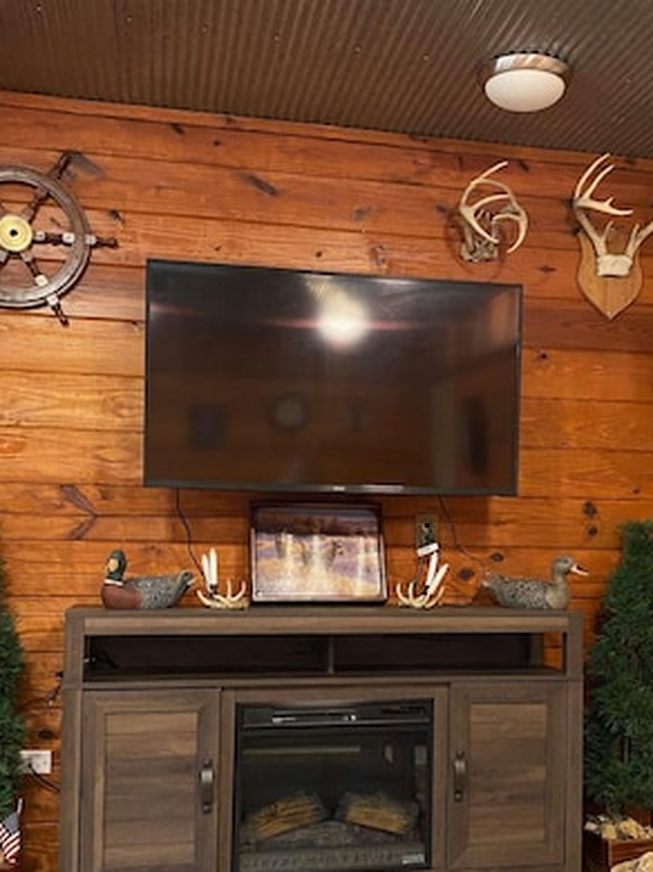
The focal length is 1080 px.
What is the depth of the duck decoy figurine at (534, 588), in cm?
339.1
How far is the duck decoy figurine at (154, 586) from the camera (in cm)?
312.3
